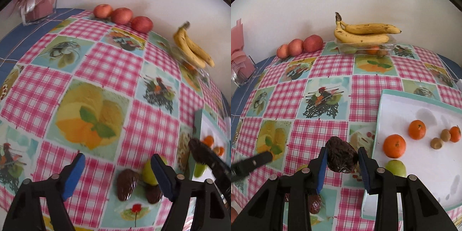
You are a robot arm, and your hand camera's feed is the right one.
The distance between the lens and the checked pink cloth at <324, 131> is 0.211 meters.
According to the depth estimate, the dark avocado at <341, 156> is 0.107 meters from the camera.
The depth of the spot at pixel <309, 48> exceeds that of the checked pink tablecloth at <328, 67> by 0.052 meters.
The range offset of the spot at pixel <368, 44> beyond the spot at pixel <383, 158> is 0.089 meters.
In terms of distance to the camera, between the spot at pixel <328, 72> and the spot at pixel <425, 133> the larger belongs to the spot at pixel <328, 72>.
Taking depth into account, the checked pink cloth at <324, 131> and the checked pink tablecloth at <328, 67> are 0.193 meters apart.
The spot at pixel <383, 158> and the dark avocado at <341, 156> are 0.100 meters apart.
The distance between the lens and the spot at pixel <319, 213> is 0.134 meters.
